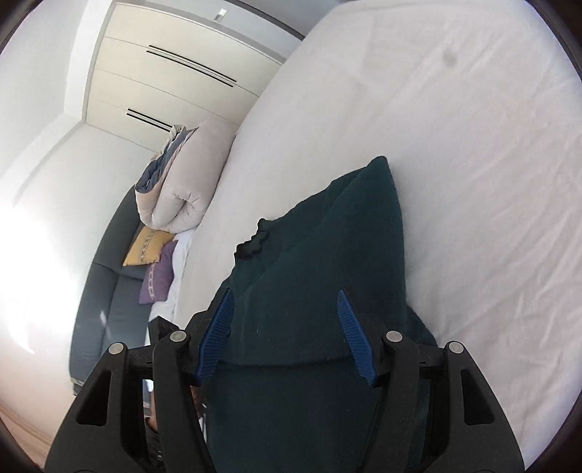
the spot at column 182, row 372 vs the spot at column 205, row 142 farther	the spot at column 205, row 142
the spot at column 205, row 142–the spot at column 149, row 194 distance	0.5m
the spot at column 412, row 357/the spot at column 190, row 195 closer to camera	the spot at column 412, row 357
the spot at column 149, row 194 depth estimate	1.3m
